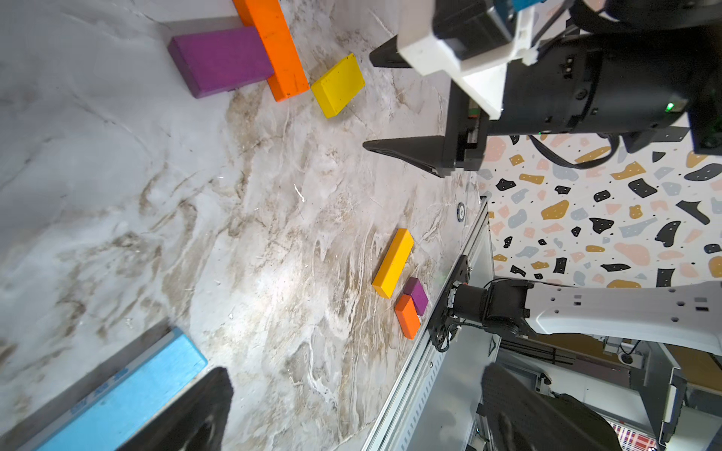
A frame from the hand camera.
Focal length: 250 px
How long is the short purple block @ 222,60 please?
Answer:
~0.059 m
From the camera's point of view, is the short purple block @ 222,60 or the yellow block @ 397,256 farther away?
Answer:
The yellow block
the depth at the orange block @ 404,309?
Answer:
~0.360 m
